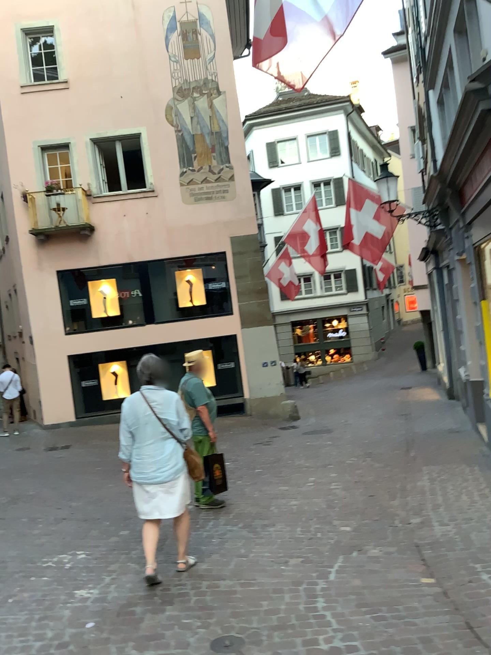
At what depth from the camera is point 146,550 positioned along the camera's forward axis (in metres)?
3.88

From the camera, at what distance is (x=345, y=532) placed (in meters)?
4.60

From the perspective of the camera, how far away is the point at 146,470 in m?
3.93

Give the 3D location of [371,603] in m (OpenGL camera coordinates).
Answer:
(0.76, -1.70, -3.27)

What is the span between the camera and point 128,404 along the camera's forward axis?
13.0 feet

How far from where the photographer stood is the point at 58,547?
471 cm

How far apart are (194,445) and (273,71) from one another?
3.06 meters

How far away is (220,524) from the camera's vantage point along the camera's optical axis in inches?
192

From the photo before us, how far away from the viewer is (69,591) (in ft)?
12.5

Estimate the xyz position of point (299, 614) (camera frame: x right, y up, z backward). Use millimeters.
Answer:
(324, -1731, -3217)

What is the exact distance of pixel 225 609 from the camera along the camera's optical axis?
335 cm

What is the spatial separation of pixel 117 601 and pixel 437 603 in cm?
201

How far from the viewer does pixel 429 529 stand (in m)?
4.49

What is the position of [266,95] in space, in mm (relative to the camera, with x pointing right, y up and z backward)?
(188, 1962, -4746)
